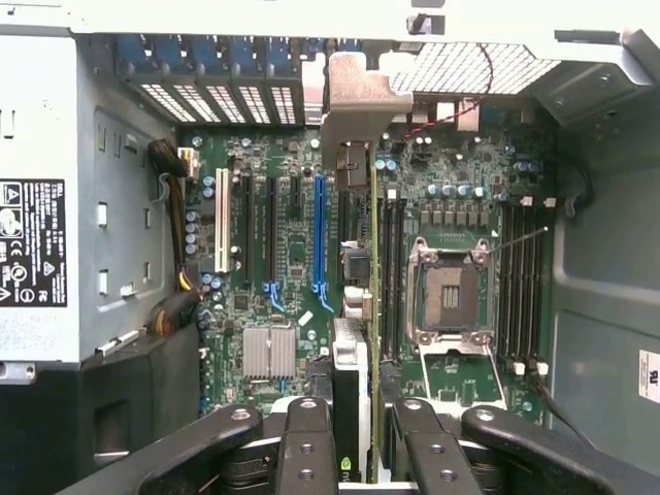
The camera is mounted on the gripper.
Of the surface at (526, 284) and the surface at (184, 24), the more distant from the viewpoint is the surface at (526, 284).
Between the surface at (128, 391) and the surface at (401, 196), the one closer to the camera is the surface at (128, 391).
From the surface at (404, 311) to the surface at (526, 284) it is 11.0 cm.
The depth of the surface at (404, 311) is 35.4 cm.
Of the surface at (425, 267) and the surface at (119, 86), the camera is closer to the surface at (119, 86).
